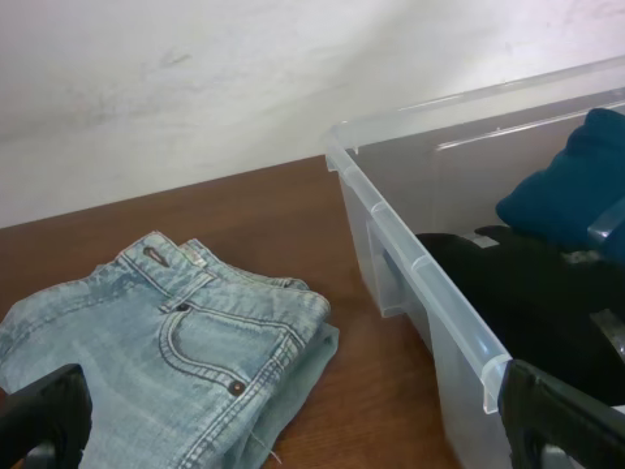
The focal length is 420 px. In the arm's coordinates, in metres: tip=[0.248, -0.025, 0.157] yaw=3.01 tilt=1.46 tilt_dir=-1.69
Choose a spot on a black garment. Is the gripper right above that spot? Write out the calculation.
Black garment: pixel (535, 293)
Going straight down, the gripper lands: below the picture
Error right in the picture ≈ 0.123 m
Error up in the picture ≈ 0.125 m
Picture right, in the arm's axes = (cos(yaw), sin(yaw)) = (cos(3.01), sin(3.01)) = (-0.991, 0.131)
Picture up, in the arm's axes = (-sin(yaw), cos(yaw)) = (-0.131, -0.991)
Move = error right × picture right + error up × picture up = 0.123 × (-0.991, 0.131) + 0.125 × (-0.131, -0.991) = (-0.138, -0.108) m
Target = tip + move = (0.248, -0.025) + (-0.138, -0.108) = (0.110, -0.133) m
Length of the move = √((-0.138)² + (-0.108)²) = 0.175 m
Lined up (within 0.02 m)? 0.175 ≥ 0.02, so no
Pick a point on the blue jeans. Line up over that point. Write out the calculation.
Blue jeans: pixel (199, 340)
Going straight down, the gripper lands: below the picture
Error right in the picture ≈ -0.093 m
Error up in the picture ≈ 0.150 m
Picture right, in the arm's axes = (cos(yaw), sin(yaw)) = (cos(3.01), sin(3.01)) = (-0.991, 0.131)
Picture up, in the arm's axes = (-sin(yaw), cos(yaw)) = (-0.131, -0.991)
Move = error right × picture right + error up × picture up = -0.093 × (-0.991, 0.131) + 0.150 × (-0.131, -0.991) = (0.073, -0.161) m
Target = tip + move = (0.248, -0.025) + (0.073, -0.161) = (0.321, -0.186) m
Length of the move = √(0.073² + (-0.161)²) = 0.177 m
Already lined up (within 0.02 m)? 0.177 ≥ 0.02, so no
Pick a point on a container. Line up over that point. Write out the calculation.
Container: pixel (429, 160)
Going straight down, the gripper lands: below the picture
Error right in the picture ≈ 0.100 m
Error up in the picture ≈ 0.276 m
Picture right, in the arm's axes = (cos(yaw), sin(yaw)) = (cos(3.01), sin(3.01)) = (-0.991, 0.131)
Picture up, in the arm's axes = (-sin(yaw), cos(yaw)) = (-0.131, -0.991)
Move = error right × picture right + error up × picture up = 0.100 × (-0.991, 0.131) + 0.276 × (-0.131, -0.991) = (-0.135, -0.260) m
Target = tip + move = (0.248, -0.025) + (-0.135, -0.260) = (0.113, -0.285) m
Length of the move = √((-0.135)² + (-0.260)²) = 0.293 m
Already lined up (within 0.02 m)? 0.293 ≥ 0.02, so no
